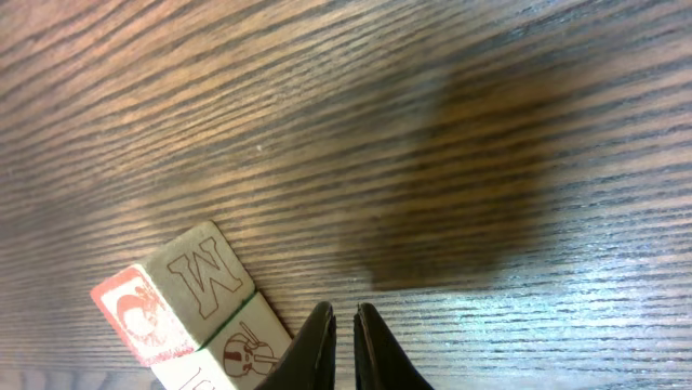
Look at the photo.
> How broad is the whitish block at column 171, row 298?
1.1 inches.
